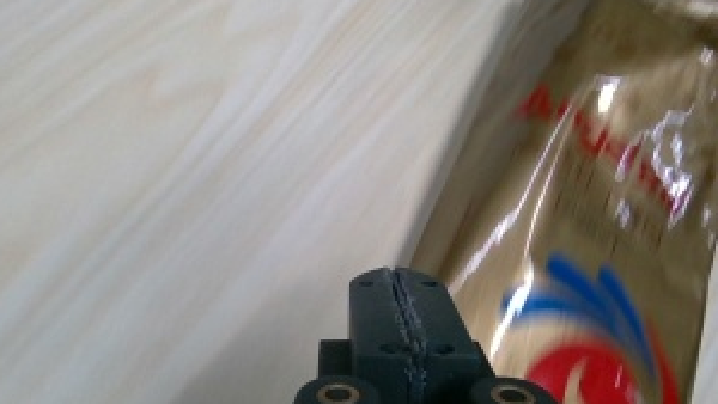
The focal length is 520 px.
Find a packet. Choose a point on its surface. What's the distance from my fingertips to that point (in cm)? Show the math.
Where the fingertips would meet: at (391, 314), depth ≈ 11.4 cm
Packet: at (568, 242), depth ≈ 14.0 cm
Ahead = object depth - fingertip depth = 14.0 - 11.4 = 2.6 cm
Right of the fingertips ≈ 5.0 cm
Down from the fingertips ≈ -1.8 cm
Straight-line distance = sqrt(ahead^2 + right^2 + down^2) = sqrt(2.6^2 + 5.0^2 + (-1.8)^2) = 5.9 cm
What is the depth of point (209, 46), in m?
0.18
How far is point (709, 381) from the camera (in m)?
0.16
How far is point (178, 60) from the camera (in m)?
0.18
